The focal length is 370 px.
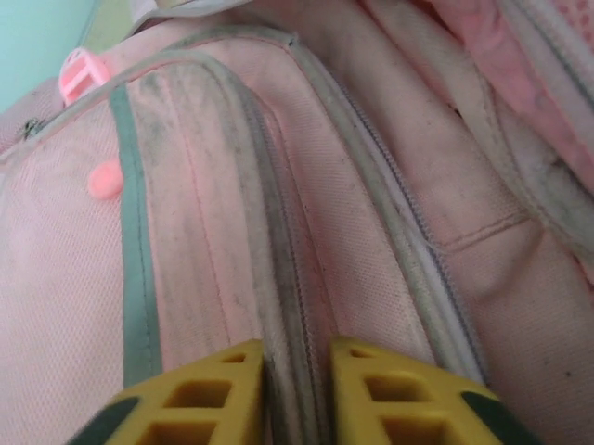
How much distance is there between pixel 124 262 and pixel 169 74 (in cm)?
6.6

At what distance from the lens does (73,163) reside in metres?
0.140

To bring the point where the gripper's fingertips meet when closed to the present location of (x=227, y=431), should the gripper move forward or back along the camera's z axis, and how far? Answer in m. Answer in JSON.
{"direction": "back", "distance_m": 0.038}

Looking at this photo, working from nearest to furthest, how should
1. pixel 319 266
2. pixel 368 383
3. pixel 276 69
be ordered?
pixel 368 383
pixel 319 266
pixel 276 69

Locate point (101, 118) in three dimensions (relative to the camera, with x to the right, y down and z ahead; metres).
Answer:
(-0.075, -0.041, 0.140)

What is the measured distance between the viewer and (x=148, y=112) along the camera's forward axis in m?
0.126

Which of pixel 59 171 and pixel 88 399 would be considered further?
pixel 59 171

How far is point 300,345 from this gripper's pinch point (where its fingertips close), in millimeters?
19

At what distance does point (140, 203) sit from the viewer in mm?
114

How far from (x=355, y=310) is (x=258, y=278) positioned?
0.025m

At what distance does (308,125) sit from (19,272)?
11.7 cm

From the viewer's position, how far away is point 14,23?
334mm

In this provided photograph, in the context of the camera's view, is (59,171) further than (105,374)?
Yes

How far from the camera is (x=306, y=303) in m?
0.082

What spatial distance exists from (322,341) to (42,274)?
10.6 centimetres

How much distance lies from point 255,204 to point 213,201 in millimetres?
18

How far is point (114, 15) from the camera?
11.93 inches

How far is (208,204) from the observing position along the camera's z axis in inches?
4.06

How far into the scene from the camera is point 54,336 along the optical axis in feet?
0.382

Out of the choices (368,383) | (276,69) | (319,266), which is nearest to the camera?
(368,383)

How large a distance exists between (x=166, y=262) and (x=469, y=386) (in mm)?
80

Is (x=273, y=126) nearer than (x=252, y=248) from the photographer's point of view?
No

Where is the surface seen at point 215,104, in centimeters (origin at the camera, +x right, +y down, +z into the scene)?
(-2.3, -3.6, 10.9)

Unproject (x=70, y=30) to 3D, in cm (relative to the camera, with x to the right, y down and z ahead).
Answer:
(-23.0, -19.8, 37.0)

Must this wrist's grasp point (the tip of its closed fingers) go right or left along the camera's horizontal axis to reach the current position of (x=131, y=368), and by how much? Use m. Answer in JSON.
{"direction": "left", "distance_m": 0.046}

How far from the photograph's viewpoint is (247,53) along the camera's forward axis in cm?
13.2

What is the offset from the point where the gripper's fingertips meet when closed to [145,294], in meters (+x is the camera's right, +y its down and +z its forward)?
(-0.044, -0.014, 0.009)
